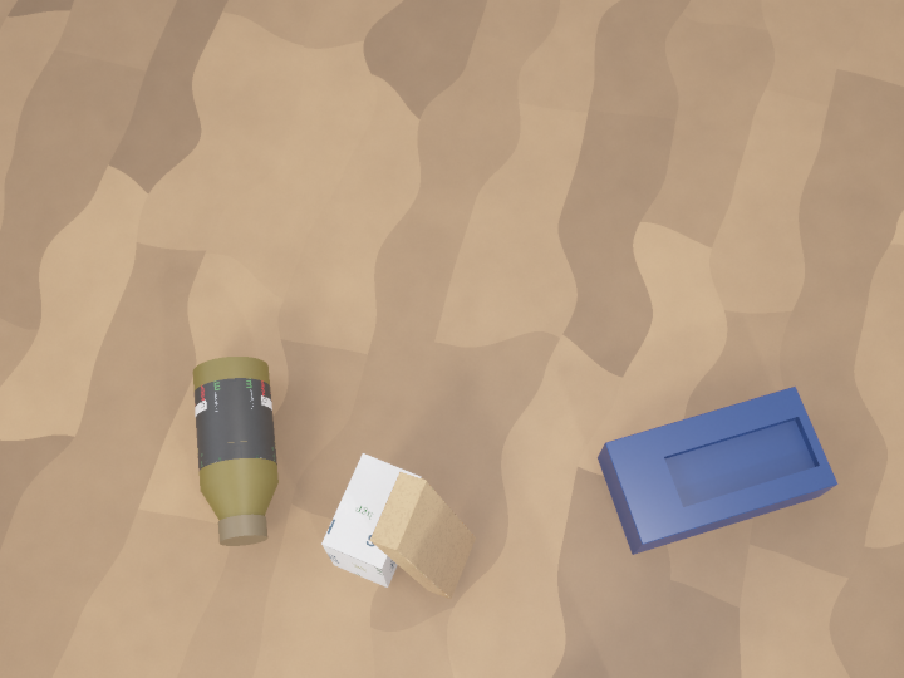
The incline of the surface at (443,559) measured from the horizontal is 72 degrees.
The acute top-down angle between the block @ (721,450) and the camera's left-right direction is 17 degrees.
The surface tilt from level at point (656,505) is 0 degrees.
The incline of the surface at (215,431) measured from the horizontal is 22 degrees.
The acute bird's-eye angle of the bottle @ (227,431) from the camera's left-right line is 82 degrees.
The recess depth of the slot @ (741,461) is 8 millimeters.
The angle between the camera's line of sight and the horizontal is 69 degrees.
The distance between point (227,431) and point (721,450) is 314 millimeters.
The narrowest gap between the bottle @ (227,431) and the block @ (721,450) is 210 millimeters.
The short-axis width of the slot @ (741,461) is 34 millimeters.
